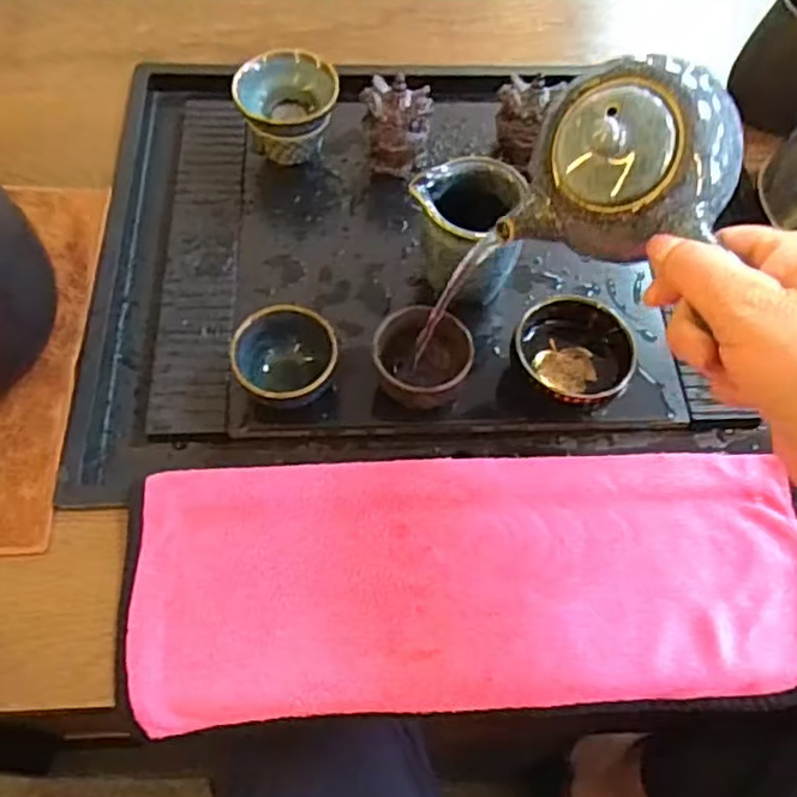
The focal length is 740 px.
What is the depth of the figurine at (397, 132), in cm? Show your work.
Edge pixels: (399, 73), (399, 178)
Physical size ≈ 7.7 cm
Apparent size = 178 − 73 = 105 px
Distance = focal length × physical size / apparent size = 740 × 7.7 / 105 = 54.3 cm
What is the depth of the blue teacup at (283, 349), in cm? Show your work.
Edge pixels: (228, 356), (338, 356)
Physical size ≈ 6.9 cm
Apparent size = 338 − 228 = 110 px
Distance = focal length × physical size / apparent size = 740 × 6.9 / 110 = 46.4 cm
